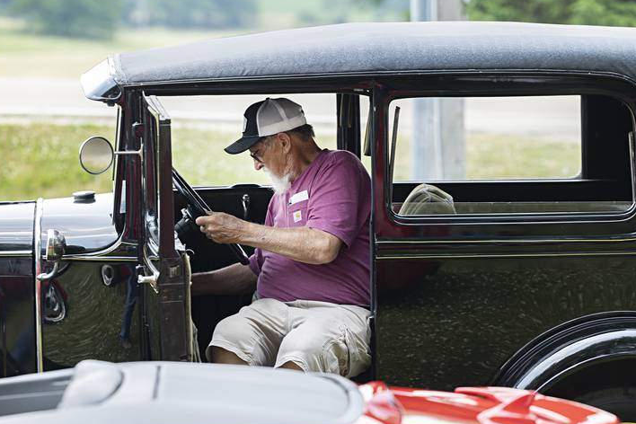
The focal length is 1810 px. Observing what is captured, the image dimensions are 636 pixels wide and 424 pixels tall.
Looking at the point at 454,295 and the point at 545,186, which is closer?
the point at 454,295

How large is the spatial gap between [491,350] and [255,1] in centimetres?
7312

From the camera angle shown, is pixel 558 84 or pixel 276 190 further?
pixel 276 190

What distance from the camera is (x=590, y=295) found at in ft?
21.9

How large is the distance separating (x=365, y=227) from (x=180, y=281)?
120 centimetres

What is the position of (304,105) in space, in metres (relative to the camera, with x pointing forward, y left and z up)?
(9.27, 0.07, 0.54)

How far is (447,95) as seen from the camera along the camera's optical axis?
22.0ft

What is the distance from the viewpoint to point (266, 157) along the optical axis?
7783 millimetres

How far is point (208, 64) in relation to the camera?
21.7 ft

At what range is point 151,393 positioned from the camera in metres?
4.18

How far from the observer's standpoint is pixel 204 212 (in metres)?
7.46

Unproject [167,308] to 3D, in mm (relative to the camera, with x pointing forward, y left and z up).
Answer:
(6439, 534, -343)

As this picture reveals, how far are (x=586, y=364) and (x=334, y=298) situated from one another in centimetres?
126

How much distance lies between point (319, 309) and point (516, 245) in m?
0.99

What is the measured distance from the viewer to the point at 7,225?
287 inches

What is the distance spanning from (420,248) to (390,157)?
1.19 feet

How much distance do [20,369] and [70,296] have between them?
1.19 feet

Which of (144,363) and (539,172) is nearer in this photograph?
(144,363)

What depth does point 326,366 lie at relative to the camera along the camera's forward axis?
6839 mm

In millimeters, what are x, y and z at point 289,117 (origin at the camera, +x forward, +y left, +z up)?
(7709, 120, 403)

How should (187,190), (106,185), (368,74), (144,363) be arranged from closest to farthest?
(144,363) → (368,74) → (187,190) → (106,185)

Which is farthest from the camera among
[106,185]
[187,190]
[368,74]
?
[106,185]

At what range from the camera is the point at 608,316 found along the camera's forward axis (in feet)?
22.0
